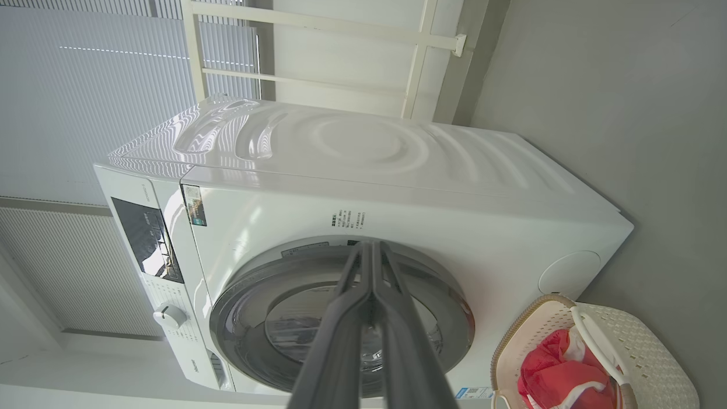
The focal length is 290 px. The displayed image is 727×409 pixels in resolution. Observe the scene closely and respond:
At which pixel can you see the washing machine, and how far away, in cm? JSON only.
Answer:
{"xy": [444, 186], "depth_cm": 47.6}

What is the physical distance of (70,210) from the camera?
1572 mm

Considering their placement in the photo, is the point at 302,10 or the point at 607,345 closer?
the point at 607,345

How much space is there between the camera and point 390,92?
52.71 inches

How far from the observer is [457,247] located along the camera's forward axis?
46.1 cm

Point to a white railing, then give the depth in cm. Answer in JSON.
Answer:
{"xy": [317, 22], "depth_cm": 115.9}

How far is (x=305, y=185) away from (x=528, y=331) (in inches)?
19.83

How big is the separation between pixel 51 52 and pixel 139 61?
0.381 metres

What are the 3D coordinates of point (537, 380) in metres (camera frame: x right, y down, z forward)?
(0.289, 0.292, 0.450)

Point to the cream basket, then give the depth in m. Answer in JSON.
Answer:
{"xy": [649, 349], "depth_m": 0.359}

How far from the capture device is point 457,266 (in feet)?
1.578

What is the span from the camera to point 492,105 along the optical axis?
3.425ft

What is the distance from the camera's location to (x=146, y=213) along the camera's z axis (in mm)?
421

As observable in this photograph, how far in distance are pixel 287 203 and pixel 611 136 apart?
623mm

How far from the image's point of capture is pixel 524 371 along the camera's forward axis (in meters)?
0.475

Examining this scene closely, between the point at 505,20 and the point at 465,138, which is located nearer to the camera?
the point at 465,138

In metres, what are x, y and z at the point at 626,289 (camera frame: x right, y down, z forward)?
(0.460, 0.147, 0.481)

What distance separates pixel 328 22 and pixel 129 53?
36.66 inches

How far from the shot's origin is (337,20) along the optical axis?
1.158 metres

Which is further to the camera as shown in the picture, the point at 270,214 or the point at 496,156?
the point at 496,156
